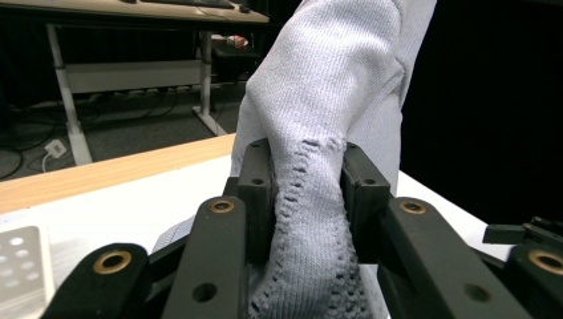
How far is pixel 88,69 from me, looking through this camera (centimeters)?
141 cm.
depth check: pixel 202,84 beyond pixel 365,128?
Yes.
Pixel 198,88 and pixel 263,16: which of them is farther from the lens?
Pixel 198,88.
